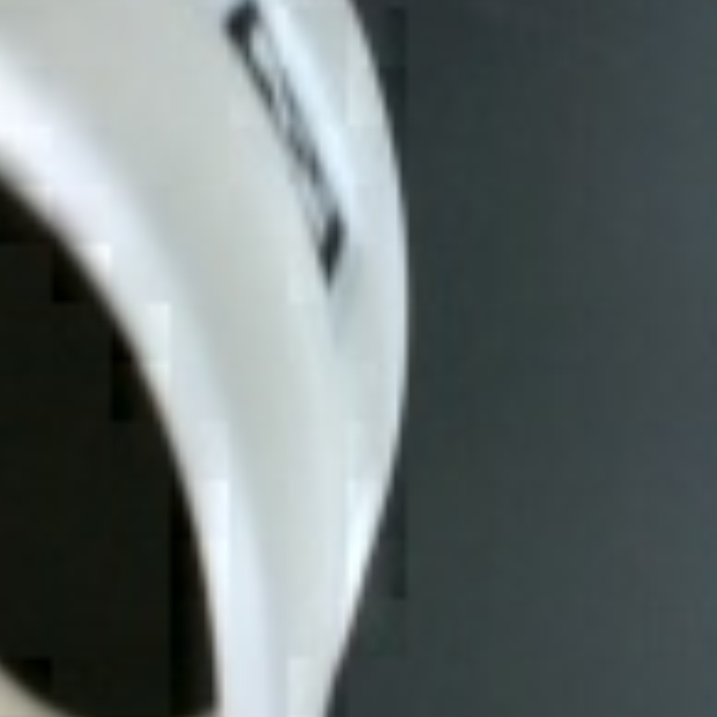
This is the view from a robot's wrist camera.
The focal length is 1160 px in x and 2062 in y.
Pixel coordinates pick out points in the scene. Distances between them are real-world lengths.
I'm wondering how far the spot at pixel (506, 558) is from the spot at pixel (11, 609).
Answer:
81 millimeters
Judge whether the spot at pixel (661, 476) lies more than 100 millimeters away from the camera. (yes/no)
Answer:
Yes
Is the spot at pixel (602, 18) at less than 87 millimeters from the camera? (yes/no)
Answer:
No
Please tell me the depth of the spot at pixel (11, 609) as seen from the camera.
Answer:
190 millimeters
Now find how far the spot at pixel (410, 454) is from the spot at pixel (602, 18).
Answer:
49 millimeters
